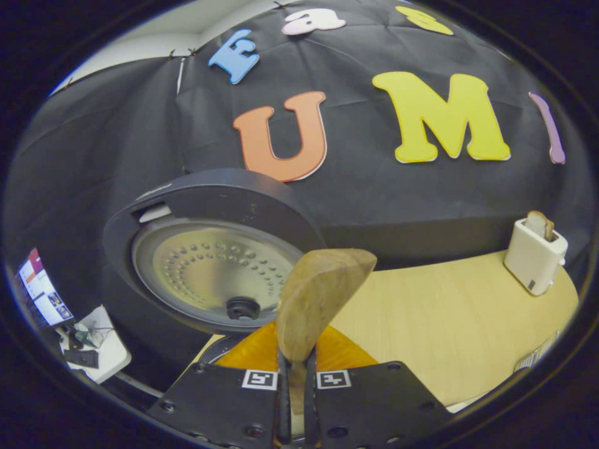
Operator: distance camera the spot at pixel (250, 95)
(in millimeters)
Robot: 606 mm.
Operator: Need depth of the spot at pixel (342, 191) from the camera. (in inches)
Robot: 23.3 in.
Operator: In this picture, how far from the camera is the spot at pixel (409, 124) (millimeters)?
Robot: 441 mm.
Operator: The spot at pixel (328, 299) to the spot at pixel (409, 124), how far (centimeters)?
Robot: 57.8 cm.
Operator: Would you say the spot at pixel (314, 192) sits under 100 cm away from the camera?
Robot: Yes.
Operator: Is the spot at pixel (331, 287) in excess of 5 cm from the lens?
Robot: Yes.
